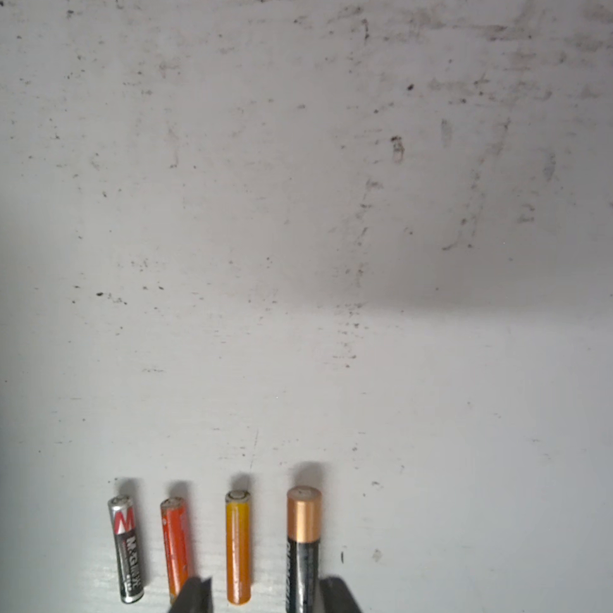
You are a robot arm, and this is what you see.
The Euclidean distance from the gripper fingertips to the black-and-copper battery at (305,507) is 74 millimeters.
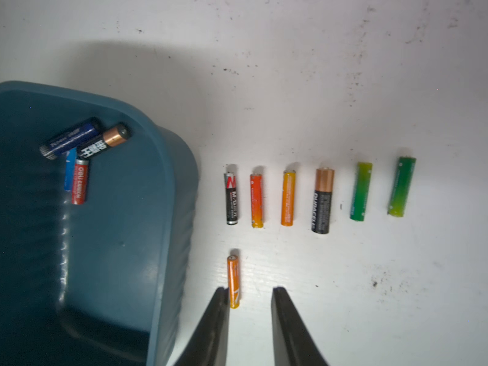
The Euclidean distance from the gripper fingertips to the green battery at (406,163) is 146 millimeters.
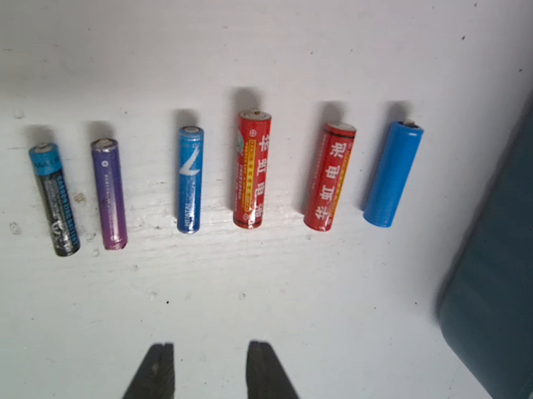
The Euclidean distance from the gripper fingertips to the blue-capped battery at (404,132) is 125 millimeters.
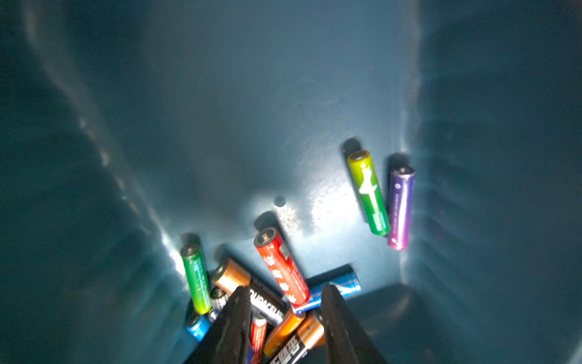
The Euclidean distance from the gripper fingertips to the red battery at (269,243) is 24 millimeters.
